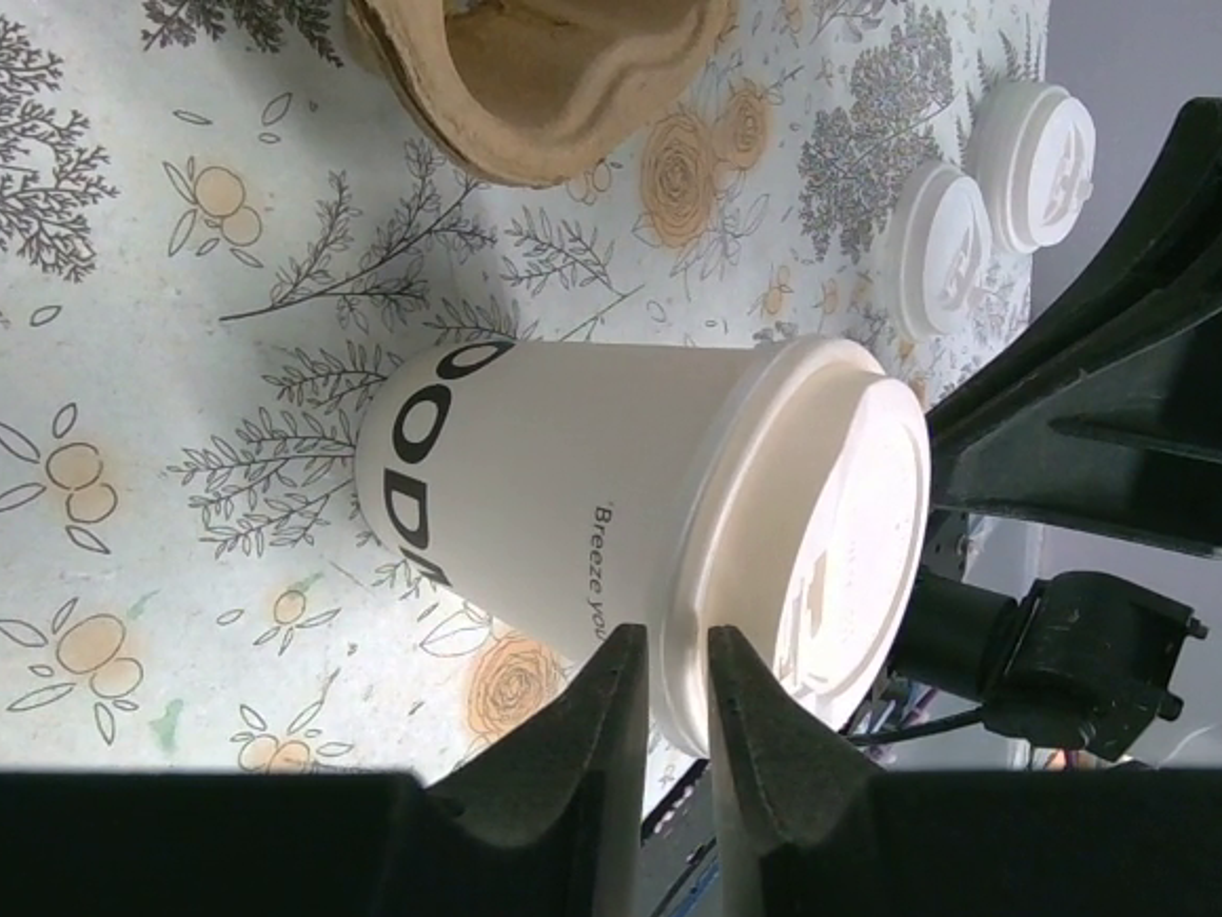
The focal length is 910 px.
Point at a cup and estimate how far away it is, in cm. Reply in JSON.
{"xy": [679, 490], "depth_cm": 15.4}
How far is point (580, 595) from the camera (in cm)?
17.2
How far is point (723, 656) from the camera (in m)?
0.125
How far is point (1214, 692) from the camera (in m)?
0.424
